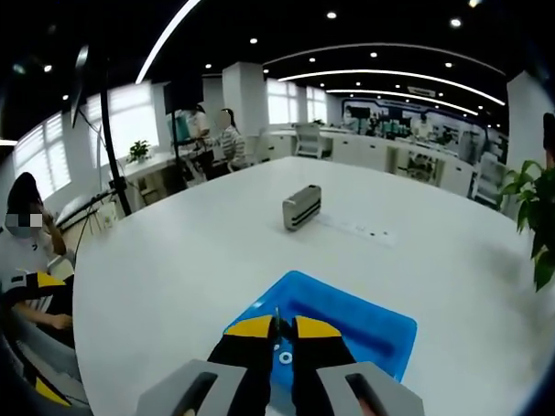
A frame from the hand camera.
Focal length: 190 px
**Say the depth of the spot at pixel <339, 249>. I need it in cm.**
33.9 centimetres

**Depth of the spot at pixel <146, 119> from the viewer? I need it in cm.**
328.8 centimetres

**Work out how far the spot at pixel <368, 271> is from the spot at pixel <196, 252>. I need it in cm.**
31.8 centimetres

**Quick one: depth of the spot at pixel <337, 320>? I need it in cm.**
19.8 centimetres

